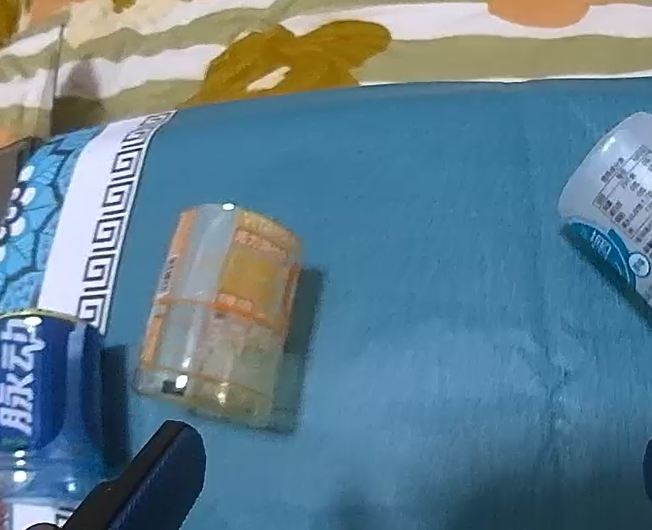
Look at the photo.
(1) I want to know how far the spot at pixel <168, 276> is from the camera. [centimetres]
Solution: 20.6
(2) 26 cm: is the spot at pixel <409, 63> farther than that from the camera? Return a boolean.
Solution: True
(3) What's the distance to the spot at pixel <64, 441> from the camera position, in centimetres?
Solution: 20.1
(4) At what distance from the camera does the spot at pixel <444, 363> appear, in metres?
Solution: 0.219
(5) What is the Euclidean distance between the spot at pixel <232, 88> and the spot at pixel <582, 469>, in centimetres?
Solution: 55.8
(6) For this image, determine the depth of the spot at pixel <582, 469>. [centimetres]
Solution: 18.3
